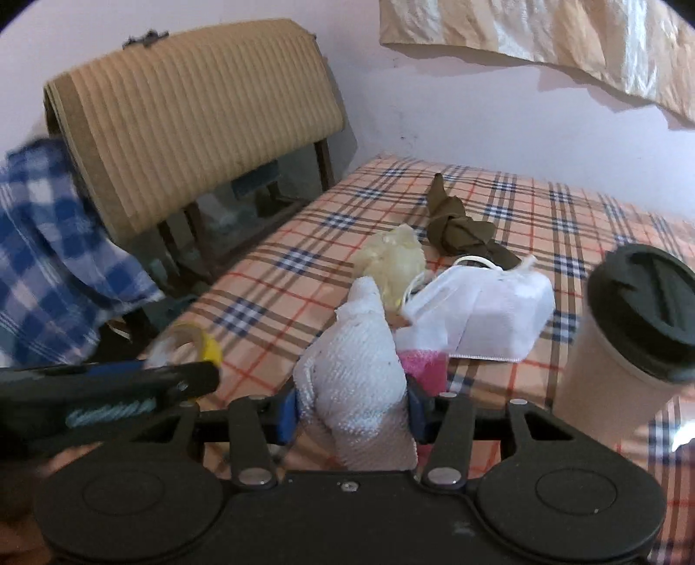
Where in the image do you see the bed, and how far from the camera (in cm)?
(543, 209), 39.8 cm

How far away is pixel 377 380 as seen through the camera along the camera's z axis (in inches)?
4.40

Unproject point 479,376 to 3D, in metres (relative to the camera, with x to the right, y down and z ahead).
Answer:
(0.097, 0.053, 0.228)

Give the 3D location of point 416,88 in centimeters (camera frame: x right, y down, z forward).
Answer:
(20.8, -69.0, 85.3)

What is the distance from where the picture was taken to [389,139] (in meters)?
1.023

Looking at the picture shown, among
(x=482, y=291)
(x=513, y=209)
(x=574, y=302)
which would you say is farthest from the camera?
(x=513, y=209)

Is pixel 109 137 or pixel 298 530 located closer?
pixel 298 530

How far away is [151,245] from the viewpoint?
104.9 cm

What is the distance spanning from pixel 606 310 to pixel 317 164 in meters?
1.227

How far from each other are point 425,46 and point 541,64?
0.352 meters

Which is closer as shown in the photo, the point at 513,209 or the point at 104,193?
the point at 513,209

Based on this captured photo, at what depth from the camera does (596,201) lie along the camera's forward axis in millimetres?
401

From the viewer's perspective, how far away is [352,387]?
110 millimetres

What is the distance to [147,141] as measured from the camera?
0.523m

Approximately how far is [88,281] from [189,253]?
0.632m

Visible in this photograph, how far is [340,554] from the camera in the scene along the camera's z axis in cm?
3.8

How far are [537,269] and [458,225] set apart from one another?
100 millimetres

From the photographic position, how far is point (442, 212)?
372 millimetres
